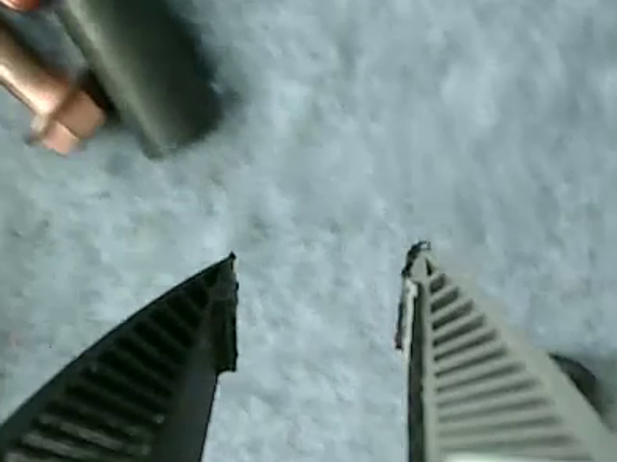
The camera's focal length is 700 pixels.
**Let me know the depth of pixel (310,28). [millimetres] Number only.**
139

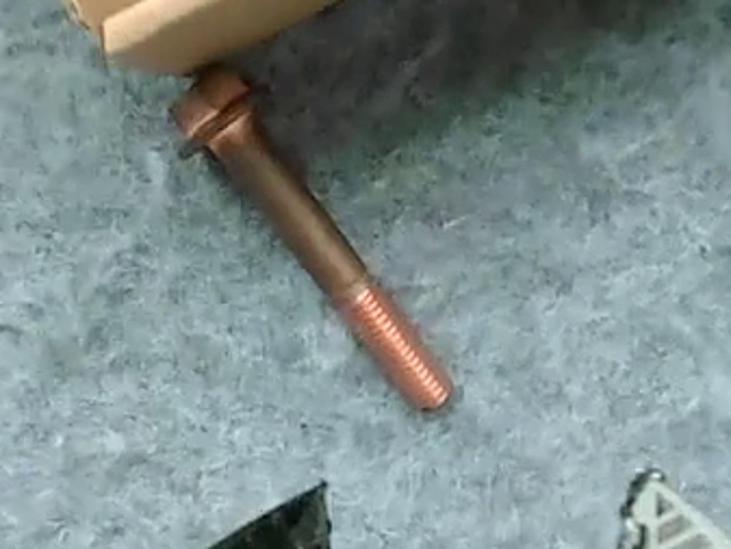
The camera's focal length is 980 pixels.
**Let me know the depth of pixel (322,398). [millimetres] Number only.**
195

